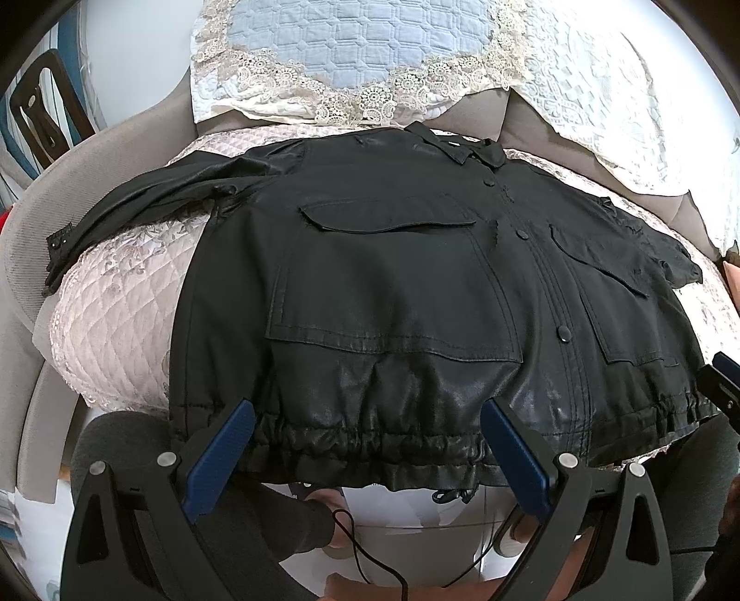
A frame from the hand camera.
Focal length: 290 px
[request] Camera distance of the spot at (482, 254), in cm?
[reply] 23.1 cm
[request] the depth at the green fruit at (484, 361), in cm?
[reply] Not in frame
[request] Can you see whether the spot at (440, 548) or the spot at (521, 290) is farther from the camera?
[reply] The spot at (440, 548)
